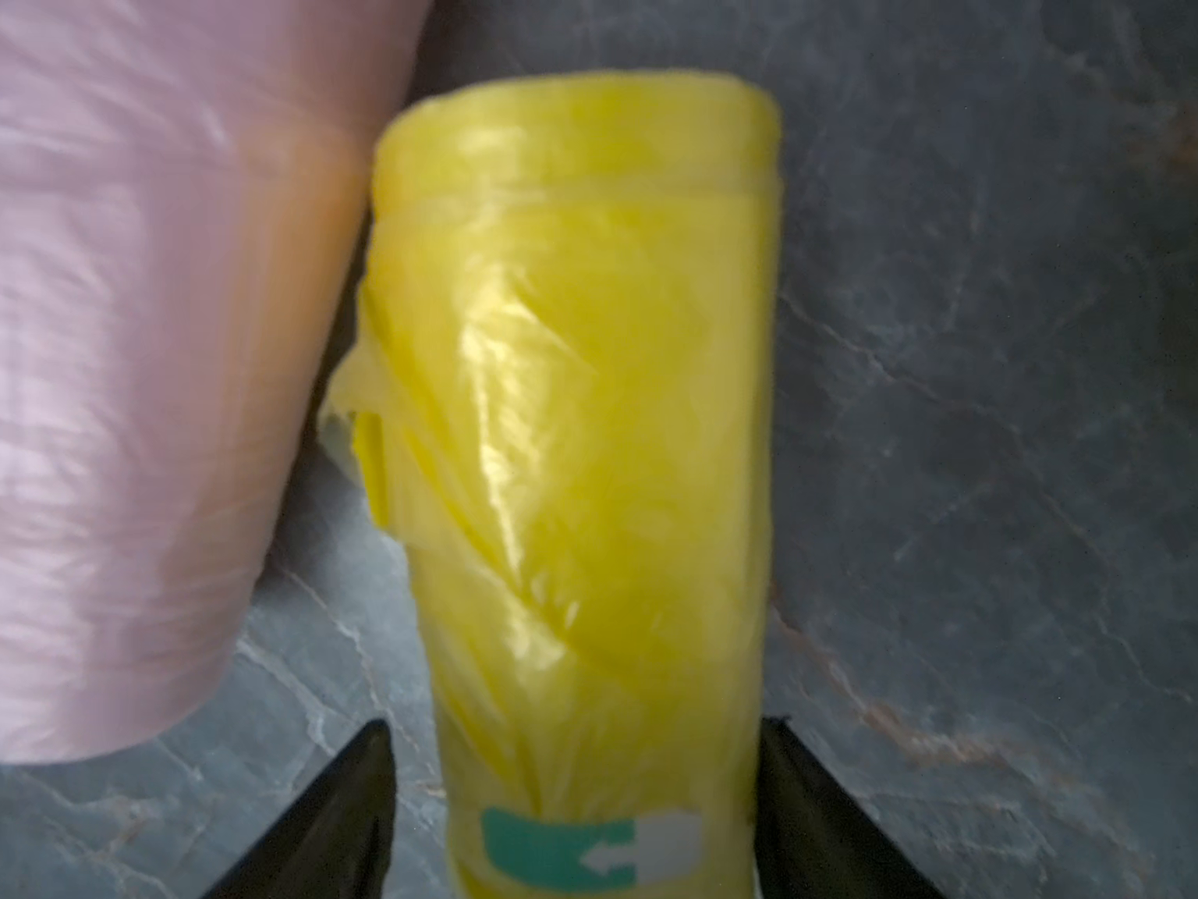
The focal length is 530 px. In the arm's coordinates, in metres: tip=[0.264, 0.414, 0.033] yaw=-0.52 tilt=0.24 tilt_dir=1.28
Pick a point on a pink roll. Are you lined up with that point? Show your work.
Pink roll: at (115, 158)
Spot straight below the gripper: (573, 683)
Error right in the picture ≈ -0.046 m
Error up in the picture ≈ 0.086 m
Picture right, in the arm's axes = (cos(yaw), sin(yaw)) = (cos(-0.52), sin(-0.52)) = (0.868, -0.497)
Picture up, in the arm's axes = (-sin(yaw), cos(yaw)) = (0.497, 0.868)
Move = error right × picture right + error up × picture up = -0.046 × (0.868, -0.497) + 0.086 × (0.497, 0.868) = (0.003, 0.098) m
New position = tip + move = (0.264, 0.414) + (0.003, 0.098) = (0.267, 0.512) m
Length of the move = √(0.003² + 0.098²) = 0.098 m
Lined up (within 0.02 m)? 0.098 ≥ 0.02, so no
